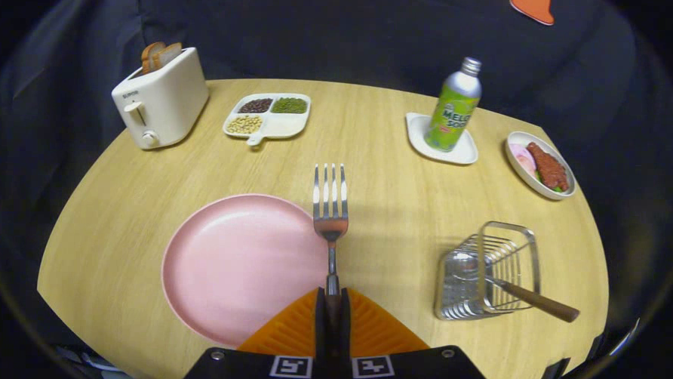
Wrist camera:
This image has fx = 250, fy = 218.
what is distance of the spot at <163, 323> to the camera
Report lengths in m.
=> 0.205
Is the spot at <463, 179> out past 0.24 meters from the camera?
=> Yes.
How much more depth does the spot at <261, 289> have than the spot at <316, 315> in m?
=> 0.148
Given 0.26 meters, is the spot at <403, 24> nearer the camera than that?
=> No.
